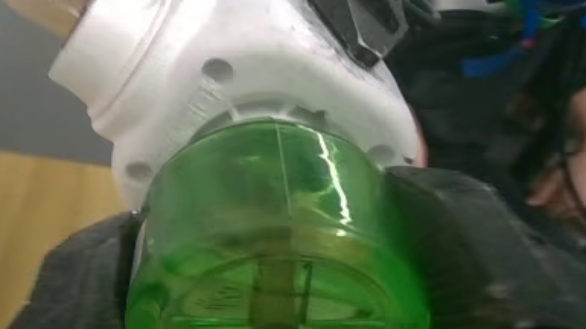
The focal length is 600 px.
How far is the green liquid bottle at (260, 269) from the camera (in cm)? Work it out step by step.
Real size ≈ 4.1 cm
Endpoints: (139, 247), (424, 299)
Apparent size = √((424 − 139)² + (299 − 247)²) = 290 px
Distance from the camera = focal length × real size ÷ apparent size = 600 × 4.1 ÷ 290 = 8.5 cm
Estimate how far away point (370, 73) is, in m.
0.115
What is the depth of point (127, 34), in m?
0.115
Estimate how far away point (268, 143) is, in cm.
9.6
